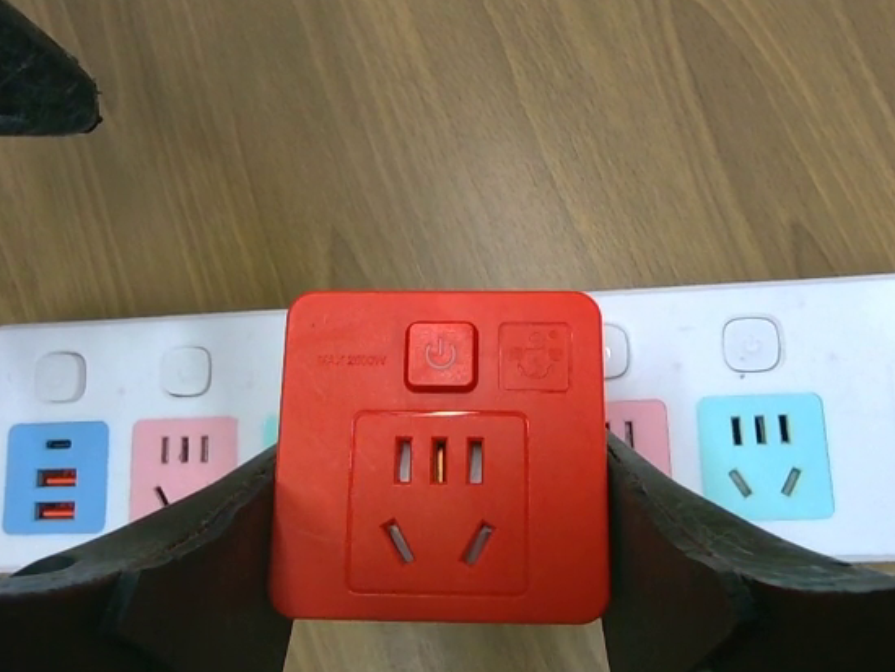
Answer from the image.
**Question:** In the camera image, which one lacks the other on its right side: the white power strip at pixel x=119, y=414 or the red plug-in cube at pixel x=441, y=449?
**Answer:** The red plug-in cube.

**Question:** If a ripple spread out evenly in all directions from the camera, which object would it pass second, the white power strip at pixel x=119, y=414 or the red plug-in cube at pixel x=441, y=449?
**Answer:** The white power strip.

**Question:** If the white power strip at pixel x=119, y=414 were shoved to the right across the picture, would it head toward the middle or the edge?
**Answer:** The middle.

